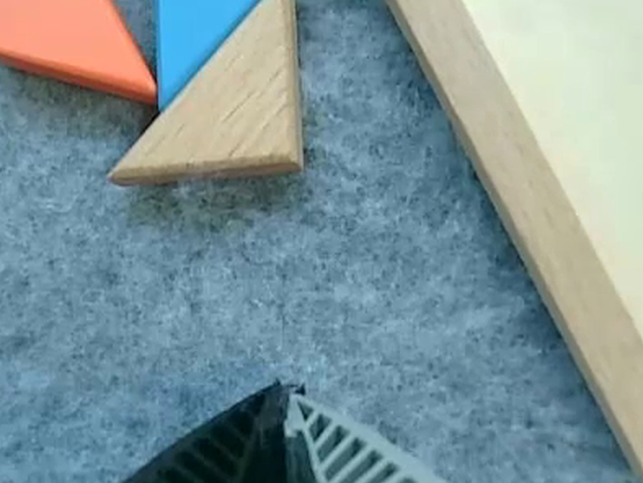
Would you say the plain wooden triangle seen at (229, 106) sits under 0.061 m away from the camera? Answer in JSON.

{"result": false}

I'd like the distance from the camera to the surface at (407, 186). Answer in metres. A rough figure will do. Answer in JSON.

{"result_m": 0.13}

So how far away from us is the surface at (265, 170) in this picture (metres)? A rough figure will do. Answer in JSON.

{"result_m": 0.13}

